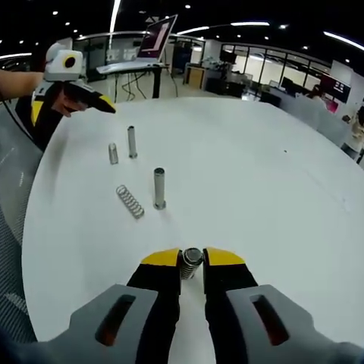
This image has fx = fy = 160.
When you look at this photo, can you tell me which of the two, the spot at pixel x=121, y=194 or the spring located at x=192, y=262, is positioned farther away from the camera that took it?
spot at pixel x=121, y=194
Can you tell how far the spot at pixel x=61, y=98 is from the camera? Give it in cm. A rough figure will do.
23
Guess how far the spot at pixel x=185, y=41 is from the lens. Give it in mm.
3855
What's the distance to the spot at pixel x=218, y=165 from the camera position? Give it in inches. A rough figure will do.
11
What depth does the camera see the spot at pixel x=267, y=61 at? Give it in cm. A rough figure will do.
354
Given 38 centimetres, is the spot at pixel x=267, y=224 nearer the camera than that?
Yep.
